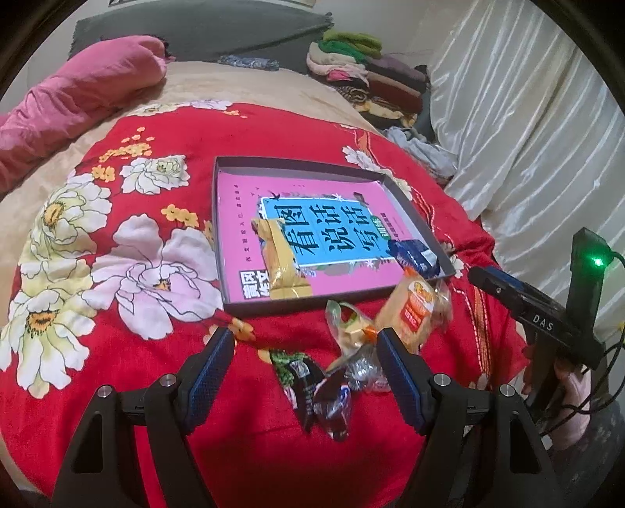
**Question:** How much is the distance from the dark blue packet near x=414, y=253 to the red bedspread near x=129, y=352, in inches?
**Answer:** 13.0

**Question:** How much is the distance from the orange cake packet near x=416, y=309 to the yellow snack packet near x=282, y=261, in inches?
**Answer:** 5.2

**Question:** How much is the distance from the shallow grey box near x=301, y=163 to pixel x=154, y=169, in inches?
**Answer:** 8.5

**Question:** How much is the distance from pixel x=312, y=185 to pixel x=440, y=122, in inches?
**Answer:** 69.2

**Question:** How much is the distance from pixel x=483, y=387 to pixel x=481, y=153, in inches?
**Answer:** 58.3

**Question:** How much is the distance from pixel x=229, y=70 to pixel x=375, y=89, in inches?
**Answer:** 40.5

